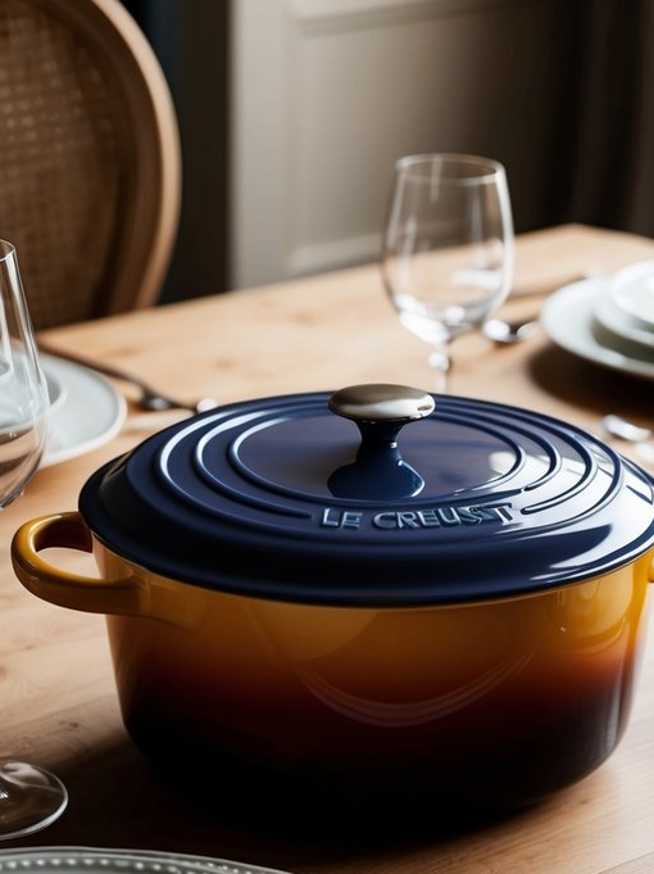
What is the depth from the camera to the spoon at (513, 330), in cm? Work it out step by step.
Edge pixels: (482, 330), (537, 331)
Real span parallel to the image plane ≈ 4.7 cm
Apparent span = √((537 − 482)² + (331 − 330)²) = 55 px
Focal length ≈ 1800 px
Distance from the camera = focal length × real span ÷ apparent span = 1800 × 4.7 ÷ 55 = 153.8 cm
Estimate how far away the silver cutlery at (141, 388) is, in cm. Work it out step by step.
Edge pixels: (41, 350), (215, 408)
Real span parallel to the image plane ≈ 13.6 cm
Apparent span = √((215 − 41)² + (408 − 350)²) = 183 px
Distance from the camera = focal length × real span ÷ apparent span = 1800 × 13.6 ÷ 183 = 133.8 cm
